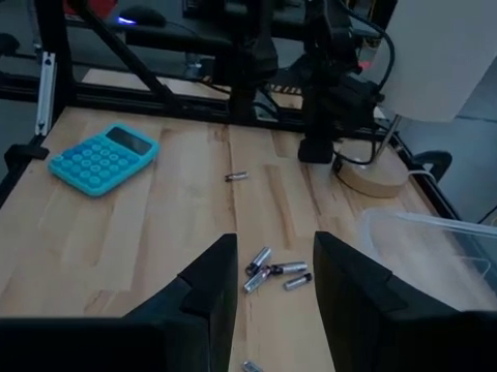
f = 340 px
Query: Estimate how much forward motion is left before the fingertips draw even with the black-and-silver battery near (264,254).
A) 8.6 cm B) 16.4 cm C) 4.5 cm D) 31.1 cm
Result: D
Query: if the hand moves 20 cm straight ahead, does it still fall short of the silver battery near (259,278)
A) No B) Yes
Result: B
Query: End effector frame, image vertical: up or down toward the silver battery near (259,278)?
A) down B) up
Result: A
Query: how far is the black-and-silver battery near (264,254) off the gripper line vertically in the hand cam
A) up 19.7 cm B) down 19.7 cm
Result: B
